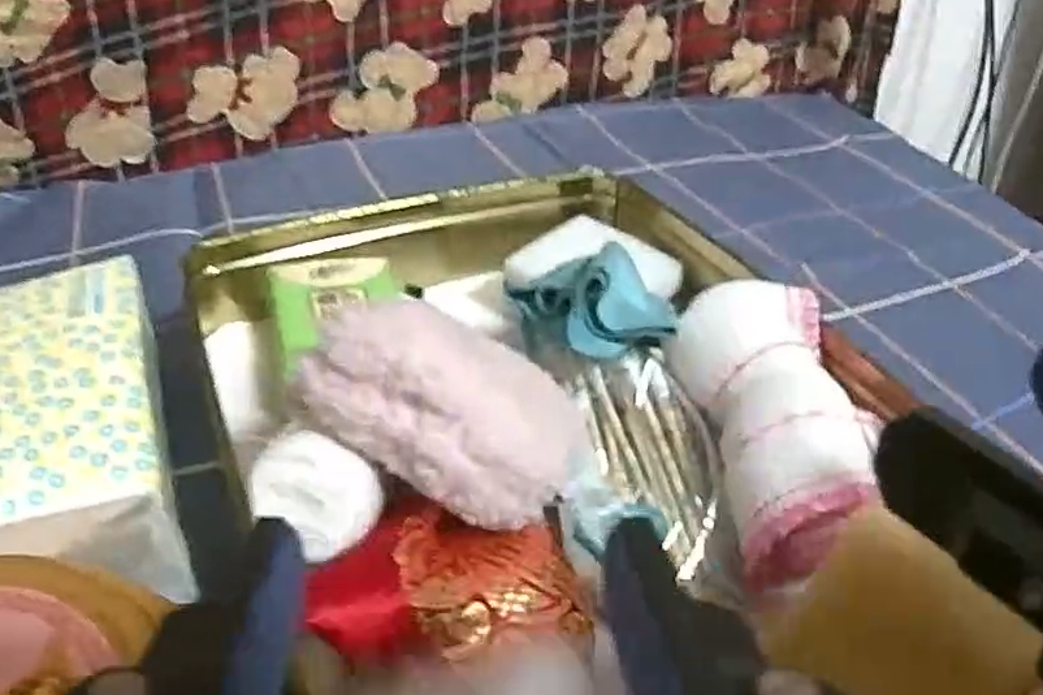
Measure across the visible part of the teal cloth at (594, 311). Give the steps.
Real size ≈ 4.2 cm
Endpoints: (530, 341), (647, 287)
Size in pixels = sqrt((647 - 530)^2 + (341 - 287)^2) = 129 px
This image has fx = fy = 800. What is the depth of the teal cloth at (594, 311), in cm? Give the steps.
Distance = focal length * real size / size in pixels = 800 * 4.2 / 129 = 26.0 cm
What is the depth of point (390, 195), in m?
0.455
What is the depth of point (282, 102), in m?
0.504
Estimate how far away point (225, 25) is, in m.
0.456
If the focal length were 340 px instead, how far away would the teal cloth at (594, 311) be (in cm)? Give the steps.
Distance = focal length * real size / size in pixels = 340 * 4.2 / 129 = 11.1 cm
